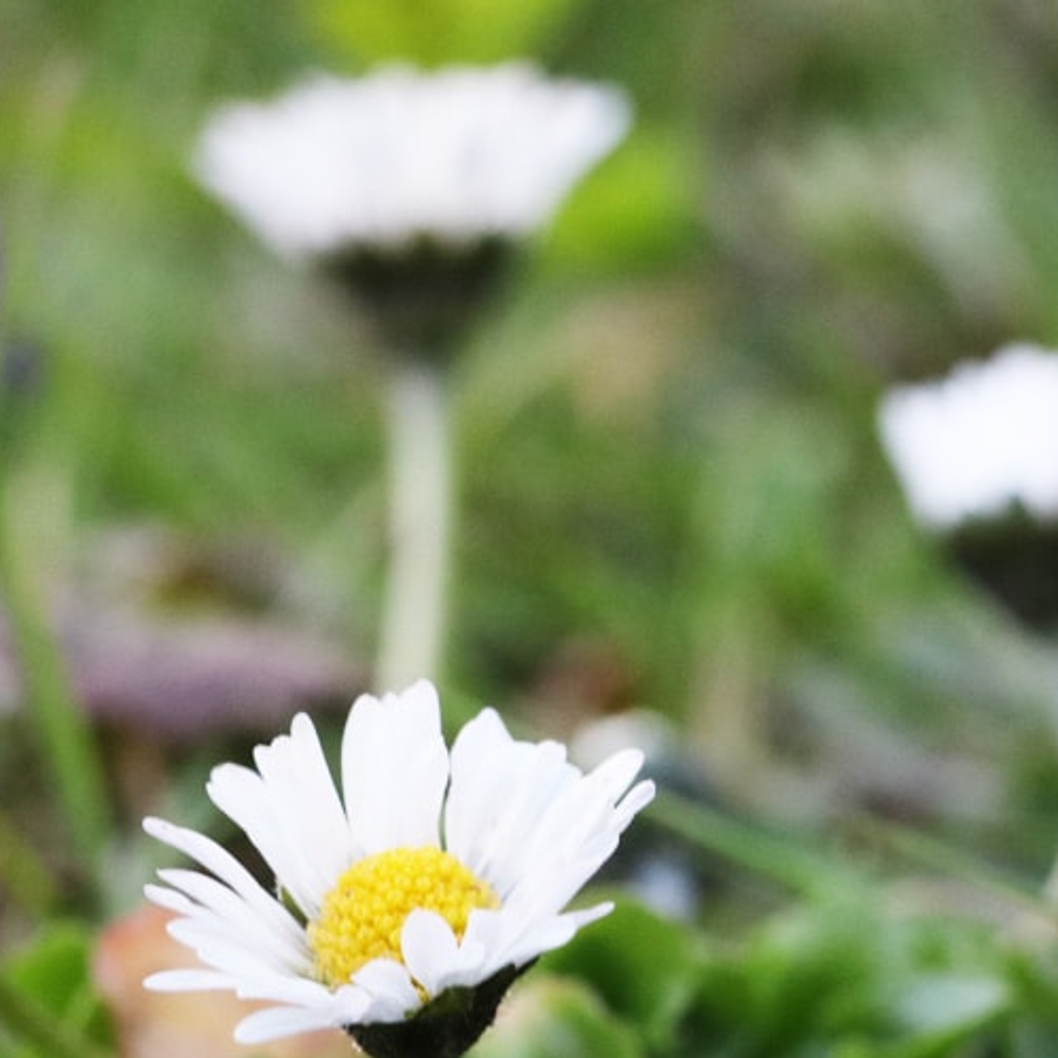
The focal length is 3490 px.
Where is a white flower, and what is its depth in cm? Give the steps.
Position in the image: (391, 863)
Opposite edges: (147, 980), (645, 787)
Apparent size = √((645 - 147)² + (980 - 787)²) = 534 px
True size ≈ 2.4 cm
Distance from the camera = focal length × true size / apparent size = 3490 × 2.4 / 534 = 15.7 cm
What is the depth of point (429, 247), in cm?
23.7
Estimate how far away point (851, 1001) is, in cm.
19.4
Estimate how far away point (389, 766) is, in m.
0.16
